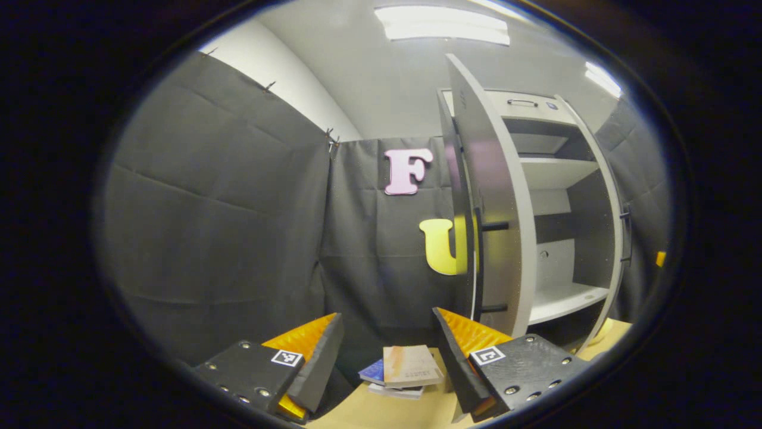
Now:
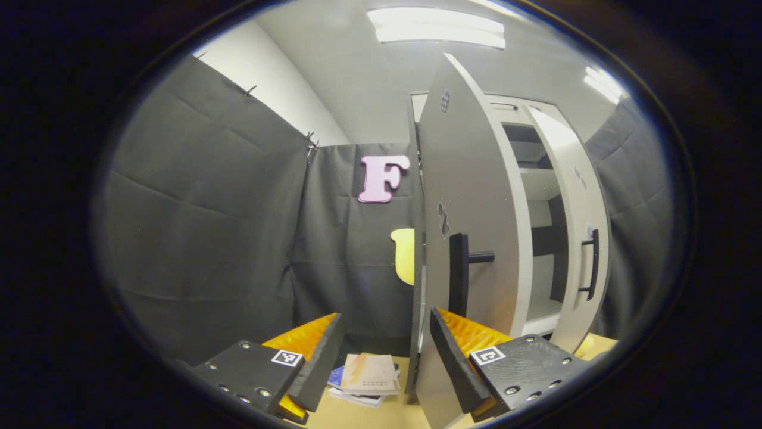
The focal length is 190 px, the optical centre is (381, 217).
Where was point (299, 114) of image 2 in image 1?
[315, 111]
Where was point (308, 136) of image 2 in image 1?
[328, 132]
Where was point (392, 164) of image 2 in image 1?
[415, 157]
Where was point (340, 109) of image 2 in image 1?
[351, 106]
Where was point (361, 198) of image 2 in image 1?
[387, 190]
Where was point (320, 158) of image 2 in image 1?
[343, 153]
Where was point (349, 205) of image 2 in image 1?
[376, 198]
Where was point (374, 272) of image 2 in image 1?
[405, 263]
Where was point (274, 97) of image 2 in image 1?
[288, 95]
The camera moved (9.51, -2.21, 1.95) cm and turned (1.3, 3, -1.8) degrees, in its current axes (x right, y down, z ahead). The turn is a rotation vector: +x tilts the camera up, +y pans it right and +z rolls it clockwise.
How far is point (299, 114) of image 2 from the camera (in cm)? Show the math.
In image 1: (315, 111)
Lens distortion: too large to triangulate
Depth by eye ~ 157.2 cm
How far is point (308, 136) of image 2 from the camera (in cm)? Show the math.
In image 1: (328, 132)
Lens distortion: too large to triangulate
Depth by eye ~ 118.0 cm
